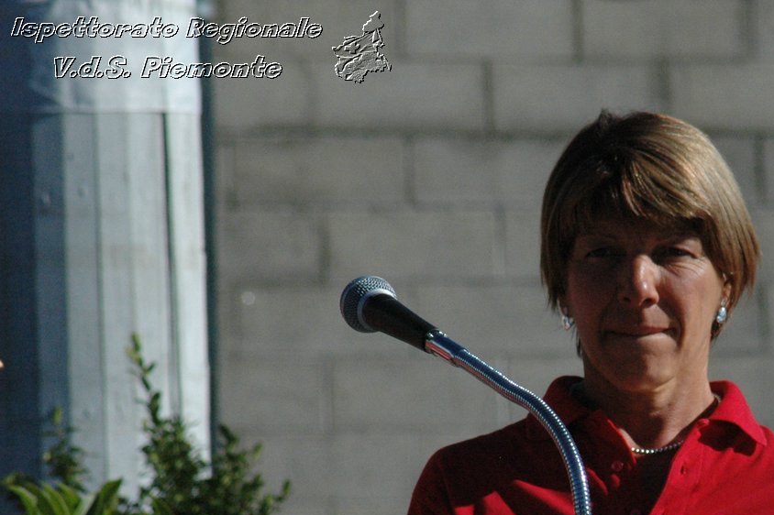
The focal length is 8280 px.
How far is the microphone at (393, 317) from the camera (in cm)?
1536.4
